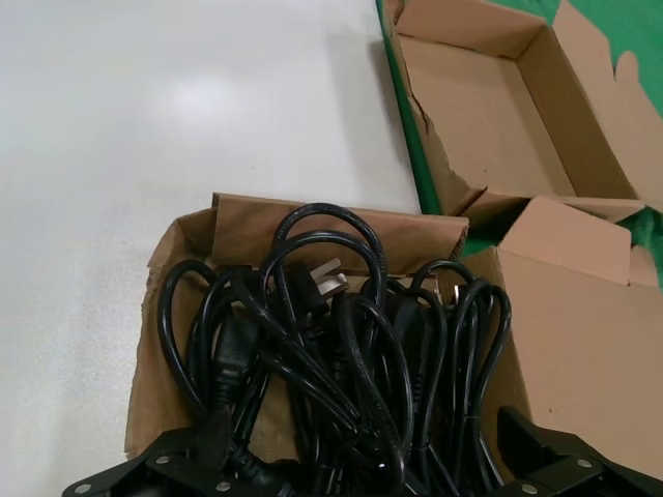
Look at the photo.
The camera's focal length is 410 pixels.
Q: Need depth of the spot at x=260, y=431 from the camera. Report lengths in m. Return JSON.
A: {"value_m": 0.235}
Q: Looking at this photo, what's the depth of the spot at x=249, y=233 (m)? Return JSON.
A: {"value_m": 0.247}
Q: More than 0.3 m between the camera and the spot at x=366, y=364? Return JSON.
A: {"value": false}
